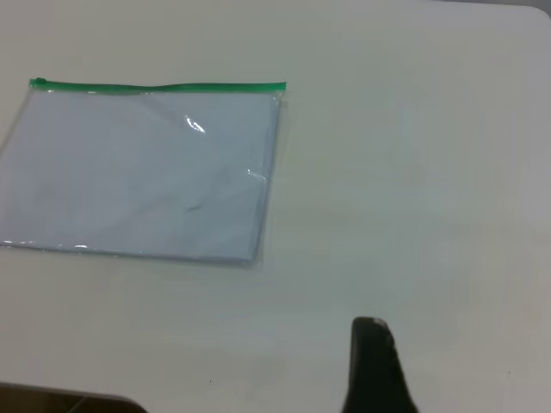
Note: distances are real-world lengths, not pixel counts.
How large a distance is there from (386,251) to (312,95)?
0.722 ft

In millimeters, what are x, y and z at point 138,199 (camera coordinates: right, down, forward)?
(-142, -13, 563)

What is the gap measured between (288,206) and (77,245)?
8.70 inches

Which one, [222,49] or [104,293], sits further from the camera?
[222,49]

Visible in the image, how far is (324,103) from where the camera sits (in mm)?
623

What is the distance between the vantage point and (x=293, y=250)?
1.738 ft

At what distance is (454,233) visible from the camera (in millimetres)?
531

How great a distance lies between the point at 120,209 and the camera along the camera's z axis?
1.830ft

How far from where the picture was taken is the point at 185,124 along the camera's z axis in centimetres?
61.3

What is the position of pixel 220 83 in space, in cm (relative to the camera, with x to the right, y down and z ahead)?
(-6.1, -15.6, 64.5)

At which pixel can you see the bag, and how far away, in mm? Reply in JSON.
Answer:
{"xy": [142, 172], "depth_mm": 580}

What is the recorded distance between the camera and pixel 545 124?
1.948 ft

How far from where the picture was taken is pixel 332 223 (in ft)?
1.781

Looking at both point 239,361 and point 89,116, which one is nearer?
point 239,361

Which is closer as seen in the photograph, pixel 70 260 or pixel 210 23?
pixel 70 260

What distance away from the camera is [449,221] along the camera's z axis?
1.764 ft

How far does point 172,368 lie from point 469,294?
28.5 centimetres

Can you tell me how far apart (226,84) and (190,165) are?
126 mm
